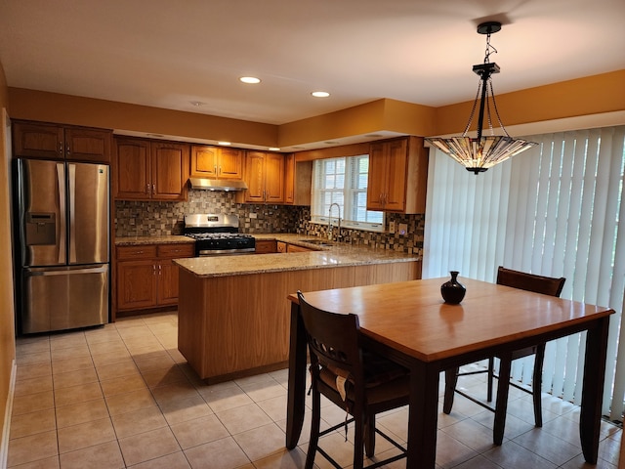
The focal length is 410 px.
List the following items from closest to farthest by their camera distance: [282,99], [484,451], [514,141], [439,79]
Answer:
[514,141] → [484,451] → [439,79] → [282,99]

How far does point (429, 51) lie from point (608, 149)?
1.43 meters

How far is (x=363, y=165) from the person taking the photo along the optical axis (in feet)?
16.3

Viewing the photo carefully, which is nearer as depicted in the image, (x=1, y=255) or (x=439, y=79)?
(x=1, y=255)

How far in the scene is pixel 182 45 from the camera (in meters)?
2.48

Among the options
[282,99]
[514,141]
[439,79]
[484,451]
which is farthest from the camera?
[282,99]

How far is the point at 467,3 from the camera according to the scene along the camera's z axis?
1.83m

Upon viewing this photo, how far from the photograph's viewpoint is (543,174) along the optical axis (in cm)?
312

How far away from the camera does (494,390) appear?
3.17 m

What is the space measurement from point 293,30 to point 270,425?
2.33 m

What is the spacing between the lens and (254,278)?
10.6 feet

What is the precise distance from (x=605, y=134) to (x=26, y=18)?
3554 millimetres

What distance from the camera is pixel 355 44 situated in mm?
2379

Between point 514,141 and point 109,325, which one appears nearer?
point 514,141

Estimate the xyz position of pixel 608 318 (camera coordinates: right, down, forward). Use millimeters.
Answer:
(1636, 461, 2281)

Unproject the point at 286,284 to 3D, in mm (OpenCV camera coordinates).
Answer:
(-213, 414, 3402)

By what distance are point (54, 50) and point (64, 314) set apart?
250cm

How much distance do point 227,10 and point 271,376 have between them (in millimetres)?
2596

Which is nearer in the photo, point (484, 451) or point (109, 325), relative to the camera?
point (484, 451)

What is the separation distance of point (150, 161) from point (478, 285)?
379 centimetres

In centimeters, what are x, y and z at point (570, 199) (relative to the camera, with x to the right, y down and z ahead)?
(184, -25, 295)

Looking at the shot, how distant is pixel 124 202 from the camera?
5051 millimetres

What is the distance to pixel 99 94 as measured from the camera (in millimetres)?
3801
